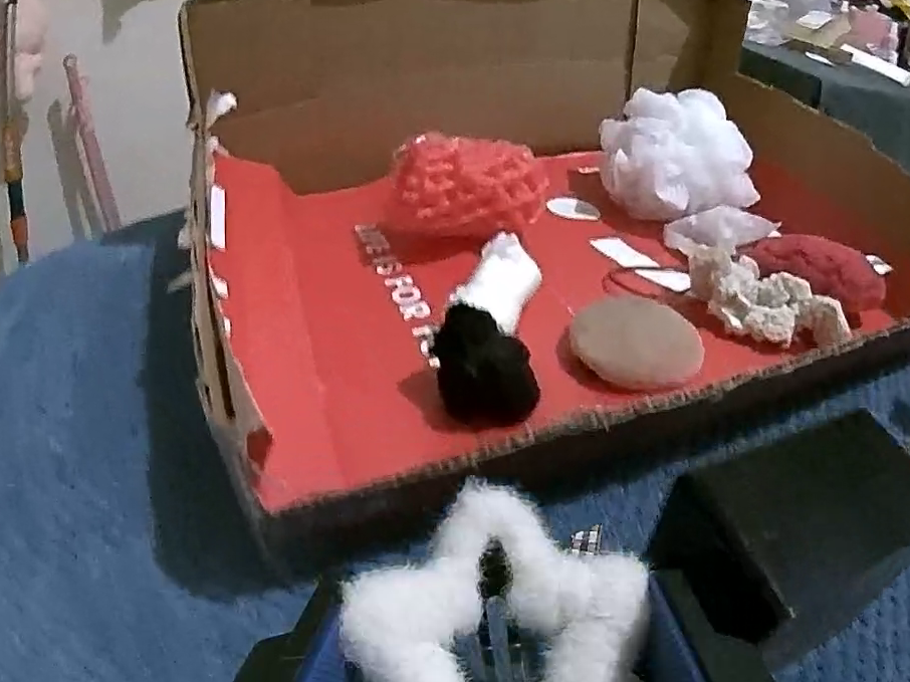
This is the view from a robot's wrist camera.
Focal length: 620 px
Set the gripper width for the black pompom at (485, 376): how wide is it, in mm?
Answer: That'd be about 32 mm.
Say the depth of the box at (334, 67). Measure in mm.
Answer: It's roughly 303 mm from the lens.
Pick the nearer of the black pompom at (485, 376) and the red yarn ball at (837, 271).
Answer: Going with the black pompom.
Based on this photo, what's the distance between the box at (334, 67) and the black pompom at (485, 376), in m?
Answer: About 0.230 m.
